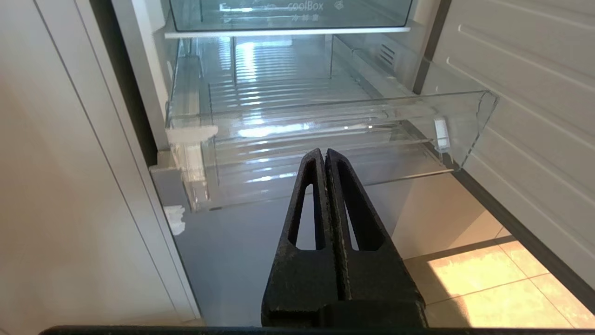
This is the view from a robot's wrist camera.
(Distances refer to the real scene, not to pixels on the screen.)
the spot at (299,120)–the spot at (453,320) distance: 44.9 in
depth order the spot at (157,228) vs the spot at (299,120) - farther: the spot at (157,228)
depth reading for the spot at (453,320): 44.8 in
